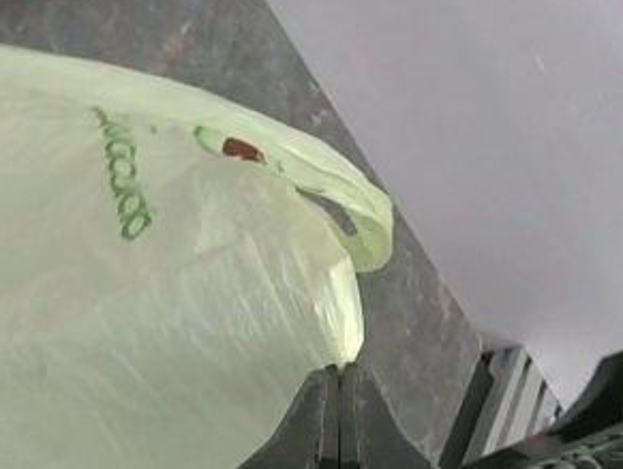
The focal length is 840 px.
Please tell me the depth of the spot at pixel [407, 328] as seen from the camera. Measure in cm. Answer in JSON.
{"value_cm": 61.5}

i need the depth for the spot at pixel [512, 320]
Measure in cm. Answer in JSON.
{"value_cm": 71.1}

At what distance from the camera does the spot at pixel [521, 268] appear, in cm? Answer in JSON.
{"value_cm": 67.8}

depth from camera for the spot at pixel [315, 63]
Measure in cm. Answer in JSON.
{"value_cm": 62.5}

